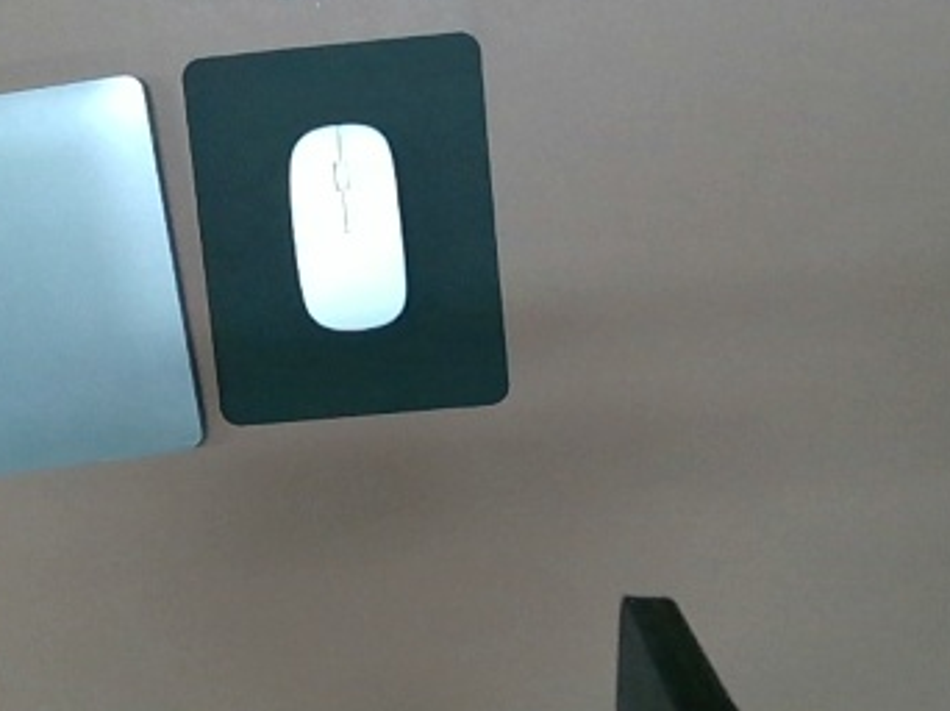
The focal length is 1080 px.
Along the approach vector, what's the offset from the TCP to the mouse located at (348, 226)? Approximately 43.2 cm.
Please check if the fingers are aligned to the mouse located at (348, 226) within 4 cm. Yes.
